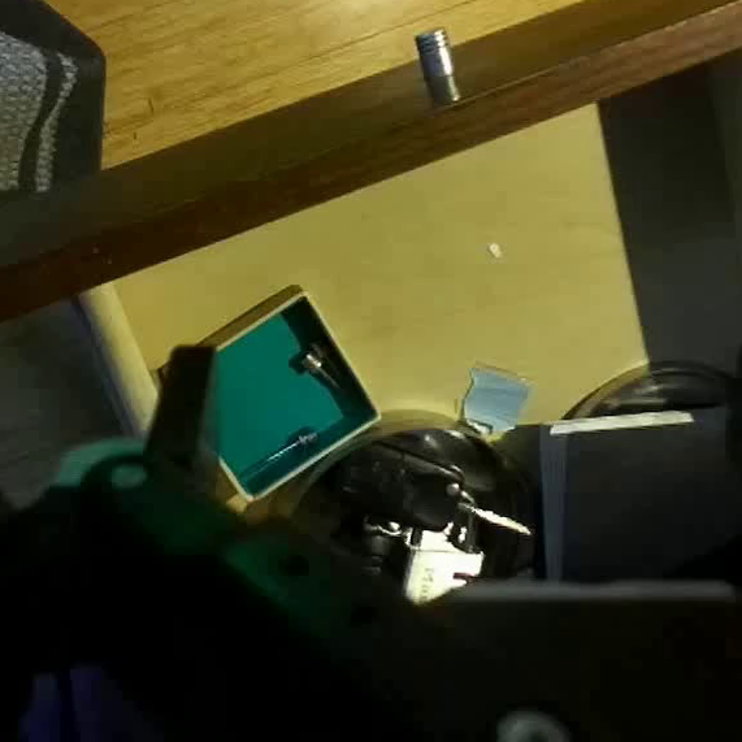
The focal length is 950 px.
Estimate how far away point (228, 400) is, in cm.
40.9
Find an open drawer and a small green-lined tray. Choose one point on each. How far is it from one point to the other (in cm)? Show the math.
Open drawer: pixel (393, 248), depth ≈ 42.3 cm
Small green-lined tray: pixel (263, 398), depth ≈ 41.3 cm
Offset in the image plane ≈ 8.7 cm
Depth offset = 42.3 - 41.3 = 1.0 cm
Distance = sqrt(offset in the image plane^2 + depth offset^2) = sqrt(8.7^2 + 1.0^2) = 8.8 cm
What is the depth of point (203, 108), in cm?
143.0
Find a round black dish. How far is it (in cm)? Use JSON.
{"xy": [484, 456], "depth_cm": 45.0}
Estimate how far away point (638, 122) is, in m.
0.432
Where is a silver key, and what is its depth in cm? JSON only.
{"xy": [497, 519], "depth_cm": 44.8}
